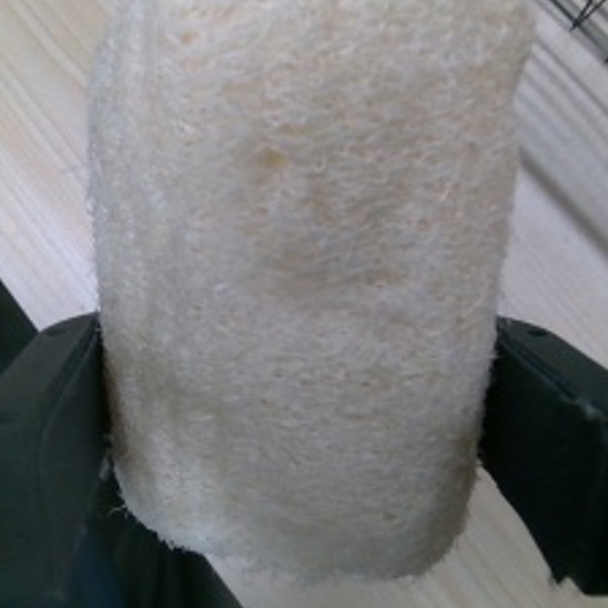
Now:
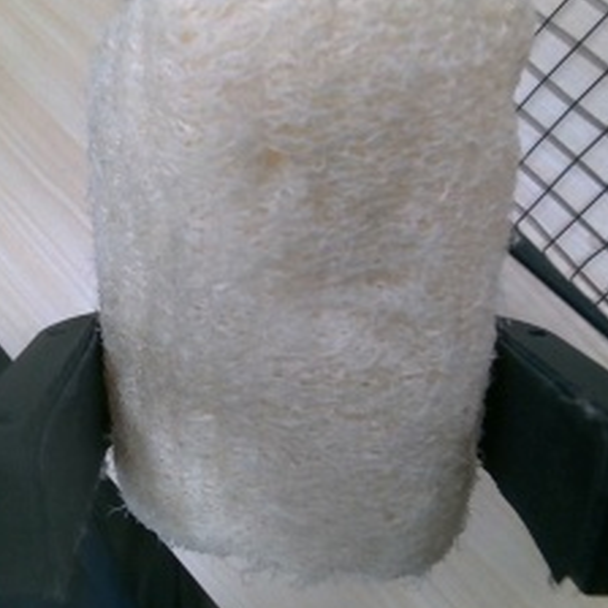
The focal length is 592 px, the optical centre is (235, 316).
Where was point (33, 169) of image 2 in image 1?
[39, 35]
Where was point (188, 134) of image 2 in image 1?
moved
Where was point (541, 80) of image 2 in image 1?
out of view
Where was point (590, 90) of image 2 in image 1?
out of view
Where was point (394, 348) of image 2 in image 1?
moved
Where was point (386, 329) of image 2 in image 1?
moved
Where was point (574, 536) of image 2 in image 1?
on the gripper
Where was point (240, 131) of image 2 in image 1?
moved
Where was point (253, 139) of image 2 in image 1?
moved
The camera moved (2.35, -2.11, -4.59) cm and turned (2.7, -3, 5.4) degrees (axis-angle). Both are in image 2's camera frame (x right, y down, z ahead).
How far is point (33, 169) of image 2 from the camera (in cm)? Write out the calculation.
In image 1: (39, 35)
Lens distortion: small
With the camera's turn undone = (39, 35) rotated by (-2.7, 3, -5.4) degrees = (53, 90)
Parallax in y = 90 - 169 = -79 px
Pixels from centre = 90 - 316 = -226 px
Depth = (focal length * move down - pixels from centre * move ahead) / parallax = (592 * (-2.11) - (-226) * (-4.59)) / (-79) = (-1249.12 - 1037.34) / (-79) = -2286.46 / (-79) = 28.9 cm
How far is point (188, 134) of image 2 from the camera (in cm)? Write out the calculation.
In image 1: it moved, so can't triangulate
Depth ~ 6.5 cm
